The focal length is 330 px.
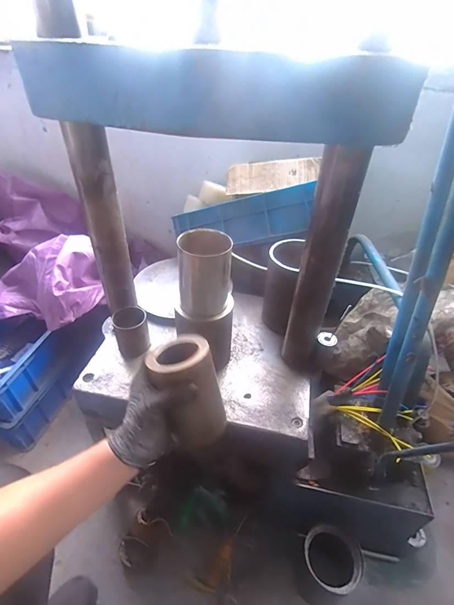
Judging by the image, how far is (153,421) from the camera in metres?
0.403

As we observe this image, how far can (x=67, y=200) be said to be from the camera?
117.2cm

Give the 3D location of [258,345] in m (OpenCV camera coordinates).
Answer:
(0.071, 0.097, 0.744)

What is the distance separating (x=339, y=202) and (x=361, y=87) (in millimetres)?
142

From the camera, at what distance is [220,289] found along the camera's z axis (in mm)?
574

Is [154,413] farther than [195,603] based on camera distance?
No

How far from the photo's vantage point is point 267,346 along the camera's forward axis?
0.743 m

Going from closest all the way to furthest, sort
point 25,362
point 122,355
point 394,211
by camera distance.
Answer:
point 122,355 → point 25,362 → point 394,211

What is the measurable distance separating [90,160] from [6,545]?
1.685 ft

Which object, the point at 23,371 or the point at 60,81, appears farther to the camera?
the point at 23,371

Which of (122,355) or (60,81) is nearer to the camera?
(60,81)

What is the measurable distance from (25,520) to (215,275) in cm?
40.5

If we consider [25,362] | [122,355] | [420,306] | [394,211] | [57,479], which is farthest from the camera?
[394,211]

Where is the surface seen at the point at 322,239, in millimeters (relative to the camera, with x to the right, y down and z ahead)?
(152, -101, 517)

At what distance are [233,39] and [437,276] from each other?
1.468 ft

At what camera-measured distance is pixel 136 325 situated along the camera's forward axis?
2.205 ft

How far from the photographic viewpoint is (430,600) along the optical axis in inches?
29.06

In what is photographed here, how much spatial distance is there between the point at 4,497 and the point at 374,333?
739mm

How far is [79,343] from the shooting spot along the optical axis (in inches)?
41.37

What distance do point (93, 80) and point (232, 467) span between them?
2.766 feet

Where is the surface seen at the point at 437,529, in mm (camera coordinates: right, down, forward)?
(554, 599, 860)

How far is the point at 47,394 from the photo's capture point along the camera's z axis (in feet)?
3.299

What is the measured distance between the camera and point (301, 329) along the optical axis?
0.628 m
